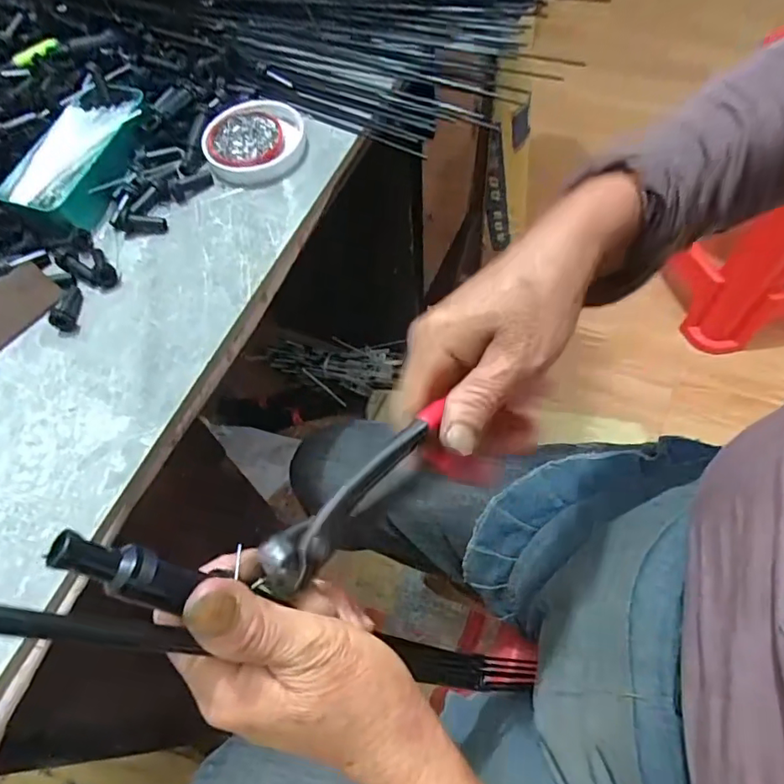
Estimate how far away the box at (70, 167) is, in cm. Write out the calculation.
Opposite edges: (122, 89), (61, 226)
True size ≈ 13.1 cm
Size in pixels = √((122 − 61)² + (226 − 89)²) = 150 px
Focal length ≈ 540 px
Depth = focal length × true size / size in pixels = 540 × 13.1 / 150 = 47.2 cm
